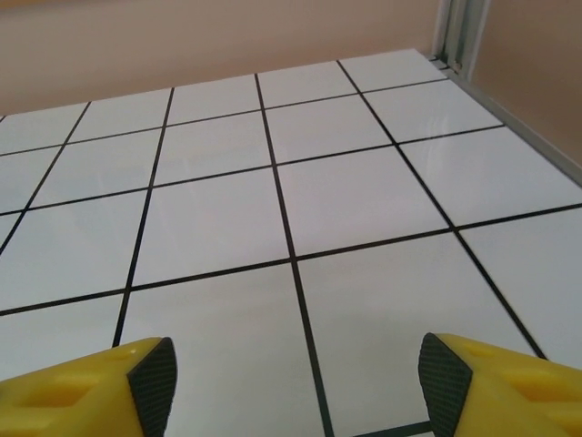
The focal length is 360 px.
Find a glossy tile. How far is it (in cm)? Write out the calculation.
Position in the image: (375, 299)
Edge pixels: (317, 351), (504, 310)
Span in pixels = √((504 − 317)² + (351 − 310)²) = 191 px
Actual span ≈ 9.6 cm
Depth = focal length × actual span ÷ span in pixels = 360 × 9.6 ÷ 191 = 18.1 cm
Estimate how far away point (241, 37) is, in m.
0.423
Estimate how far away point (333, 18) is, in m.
0.423
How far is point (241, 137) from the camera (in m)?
0.327
